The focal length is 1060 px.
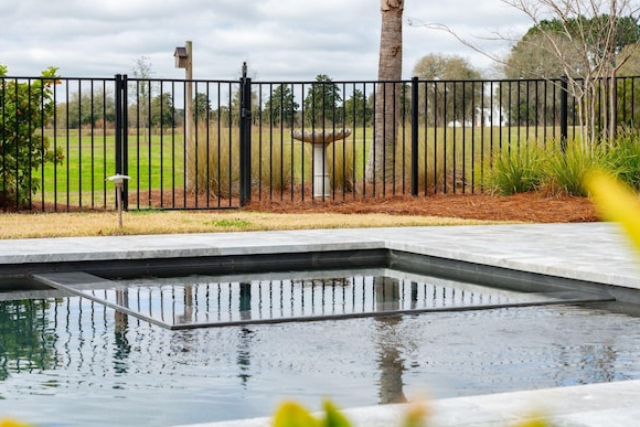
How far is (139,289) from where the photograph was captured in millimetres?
6385

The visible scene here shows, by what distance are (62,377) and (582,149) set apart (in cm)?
838

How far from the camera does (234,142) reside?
1326 cm

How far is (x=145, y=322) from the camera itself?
5.32 metres

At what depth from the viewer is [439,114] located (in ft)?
92.2

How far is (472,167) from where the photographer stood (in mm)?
12300

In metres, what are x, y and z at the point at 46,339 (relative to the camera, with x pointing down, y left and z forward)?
(0.59, 1.27, 4.95)

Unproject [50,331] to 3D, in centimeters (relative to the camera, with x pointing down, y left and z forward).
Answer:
(57, 131, 515)

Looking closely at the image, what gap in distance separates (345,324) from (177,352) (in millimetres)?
1004

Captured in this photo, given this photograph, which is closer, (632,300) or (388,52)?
(632,300)

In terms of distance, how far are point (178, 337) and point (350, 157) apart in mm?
8671

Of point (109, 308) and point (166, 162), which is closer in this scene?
point (109, 308)

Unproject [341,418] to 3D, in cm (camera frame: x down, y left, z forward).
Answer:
(6, -1, 32)

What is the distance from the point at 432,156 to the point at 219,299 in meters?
7.63

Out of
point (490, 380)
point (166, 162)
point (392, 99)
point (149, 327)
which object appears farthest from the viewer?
point (166, 162)

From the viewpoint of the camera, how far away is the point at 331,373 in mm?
4112

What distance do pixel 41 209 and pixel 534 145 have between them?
5.59 metres

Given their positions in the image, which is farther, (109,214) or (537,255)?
(109,214)

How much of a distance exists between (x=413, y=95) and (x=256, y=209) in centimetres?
235

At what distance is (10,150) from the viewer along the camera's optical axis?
451 inches

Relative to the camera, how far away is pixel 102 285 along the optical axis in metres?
6.39

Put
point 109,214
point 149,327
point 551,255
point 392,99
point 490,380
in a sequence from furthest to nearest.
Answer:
point 392,99, point 109,214, point 551,255, point 149,327, point 490,380

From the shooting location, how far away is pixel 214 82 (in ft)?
38.8
